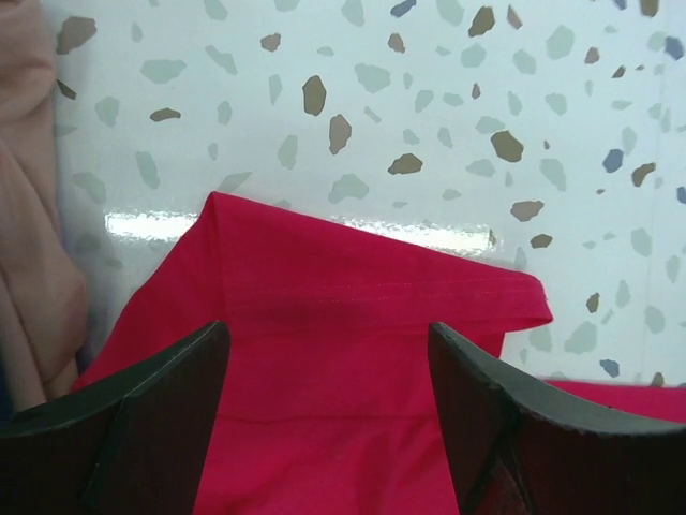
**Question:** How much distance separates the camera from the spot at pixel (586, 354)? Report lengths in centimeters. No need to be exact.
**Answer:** 25 centimeters

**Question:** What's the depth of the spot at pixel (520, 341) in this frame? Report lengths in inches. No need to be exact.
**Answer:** 10 inches

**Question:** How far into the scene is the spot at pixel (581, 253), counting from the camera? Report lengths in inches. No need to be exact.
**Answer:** 10 inches

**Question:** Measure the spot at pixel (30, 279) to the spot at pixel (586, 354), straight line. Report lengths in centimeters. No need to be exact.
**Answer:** 29 centimeters

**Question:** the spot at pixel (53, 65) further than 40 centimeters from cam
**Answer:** no

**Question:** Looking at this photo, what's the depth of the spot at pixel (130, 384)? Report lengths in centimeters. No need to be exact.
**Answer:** 9 centimeters

